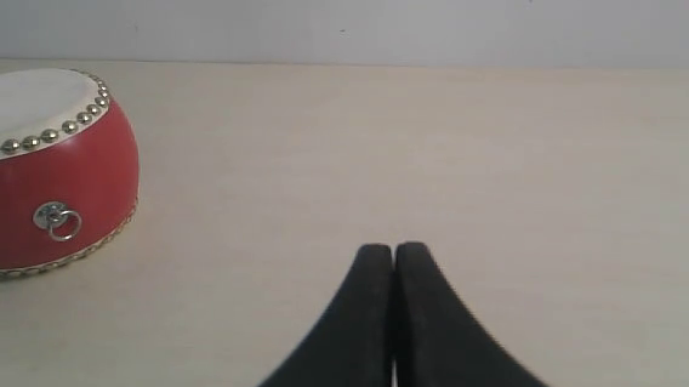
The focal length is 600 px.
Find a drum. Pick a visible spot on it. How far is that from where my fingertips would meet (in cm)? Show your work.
Where the fingertips would meet: at (394, 289), depth ≈ 12.0 cm
Drum: at (68, 148), depth ≈ 37.6 cm
Ahead = object depth − fingertip depth = 37.6 − 12.0 = 25.6 cm
Right of the fingertips ≈ -20.0 cm
Down from the fingertips ≈ -1.7 cm
Total distance = √(ahead² + right² + down²) = √(25.6² + (-20.0)² + (-1.7)²) = 32.5 cm
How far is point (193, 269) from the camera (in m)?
0.409
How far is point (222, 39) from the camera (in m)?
0.701
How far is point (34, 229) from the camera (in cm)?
37.5
